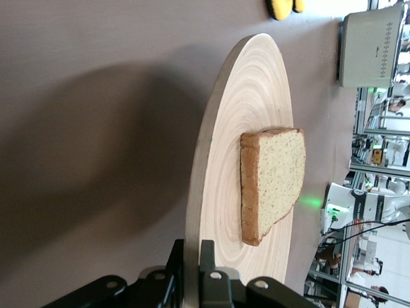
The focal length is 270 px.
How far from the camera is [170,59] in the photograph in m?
0.28

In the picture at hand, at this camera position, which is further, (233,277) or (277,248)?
(277,248)

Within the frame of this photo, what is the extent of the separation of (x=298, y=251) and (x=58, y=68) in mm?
849

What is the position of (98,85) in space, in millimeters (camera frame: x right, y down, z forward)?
(-82, -53, 214)

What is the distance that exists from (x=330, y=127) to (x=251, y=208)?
897mm

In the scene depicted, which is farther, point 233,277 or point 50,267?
point 50,267

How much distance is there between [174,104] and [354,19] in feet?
2.83

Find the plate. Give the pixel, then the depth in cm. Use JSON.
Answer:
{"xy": [244, 90], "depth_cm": 24.0}

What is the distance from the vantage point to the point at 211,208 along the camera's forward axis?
21.5 cm

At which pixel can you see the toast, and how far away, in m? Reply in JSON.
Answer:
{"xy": [276, 182], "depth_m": 0.298}

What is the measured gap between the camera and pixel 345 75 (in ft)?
3.14

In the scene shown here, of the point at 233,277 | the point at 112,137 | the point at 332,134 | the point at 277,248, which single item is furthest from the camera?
the point at 332,134

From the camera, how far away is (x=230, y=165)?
246 mm

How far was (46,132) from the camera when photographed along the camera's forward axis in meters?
0.19

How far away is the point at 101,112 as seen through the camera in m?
0.22

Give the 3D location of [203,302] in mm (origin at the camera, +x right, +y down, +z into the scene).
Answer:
(0, 51, 93)

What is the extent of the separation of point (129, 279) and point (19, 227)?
12.1 cm

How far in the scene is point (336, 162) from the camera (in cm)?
125.2

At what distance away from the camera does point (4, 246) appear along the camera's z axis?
172 mm
